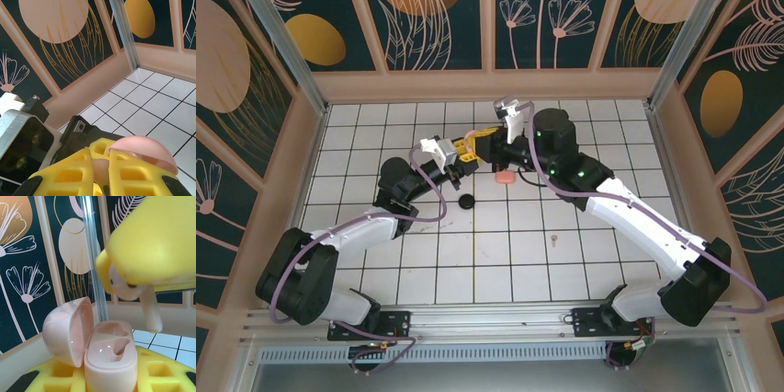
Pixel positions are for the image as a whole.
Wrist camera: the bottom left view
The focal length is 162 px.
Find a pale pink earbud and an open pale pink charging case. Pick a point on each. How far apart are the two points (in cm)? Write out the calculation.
Pale pink earbud: pixel (150, 312), depth ≈ 6.2 cm
Open pale pink charging case: pixel (110, 359), depth ≈ 6.2 cm
Difference in the image plane ≈ 2.4 cm
Depth difference = 6.2 − 6.2 = 0.0 cm
Distance = √(difference in the image plane² + depth difference²) = √(2.4² + 0.0²) = 2.4 cm
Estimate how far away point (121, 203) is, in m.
0.69
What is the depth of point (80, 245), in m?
0.76
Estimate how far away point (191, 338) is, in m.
0.62
